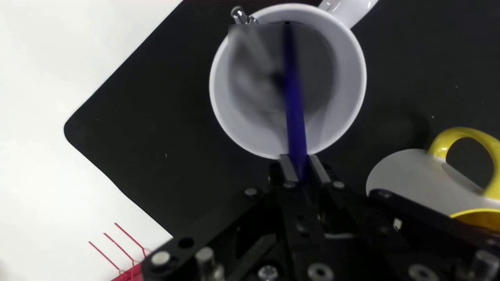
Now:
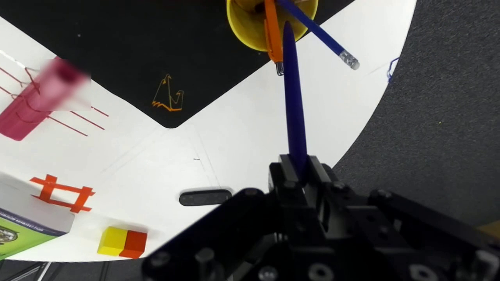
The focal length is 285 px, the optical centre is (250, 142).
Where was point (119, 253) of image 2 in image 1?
out of view
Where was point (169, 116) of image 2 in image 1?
out of view
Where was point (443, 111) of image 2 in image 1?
out of view
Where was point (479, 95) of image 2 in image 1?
out of view
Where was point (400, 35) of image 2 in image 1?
out of view
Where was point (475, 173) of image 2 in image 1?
out of view
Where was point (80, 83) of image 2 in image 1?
hidden
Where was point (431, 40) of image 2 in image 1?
out of view
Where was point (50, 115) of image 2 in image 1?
out of view
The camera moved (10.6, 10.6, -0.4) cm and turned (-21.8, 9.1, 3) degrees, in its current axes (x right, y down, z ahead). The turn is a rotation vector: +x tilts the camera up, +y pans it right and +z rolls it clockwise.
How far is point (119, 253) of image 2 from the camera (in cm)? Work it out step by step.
In image 1: out of view, so can't triangulate
Depth ≈ 68.2 cm
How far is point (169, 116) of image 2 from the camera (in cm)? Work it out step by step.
In image 1: out of view, so can't triangulate
Depth ≈ 45.2 cm
